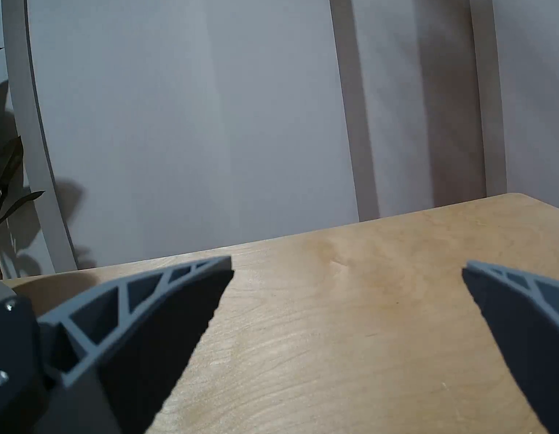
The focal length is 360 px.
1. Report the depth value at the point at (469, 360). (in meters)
Around 0.244 meters.
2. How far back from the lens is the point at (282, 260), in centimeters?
Roughly 47.5 centimeters.
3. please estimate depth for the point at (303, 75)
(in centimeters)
I'd say 141.6 centimeters.
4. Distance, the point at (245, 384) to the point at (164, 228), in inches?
My estimate is 60.3 inches.
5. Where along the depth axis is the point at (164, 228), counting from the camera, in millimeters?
Estimated at 1727 millimeters.
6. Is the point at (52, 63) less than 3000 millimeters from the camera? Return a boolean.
True
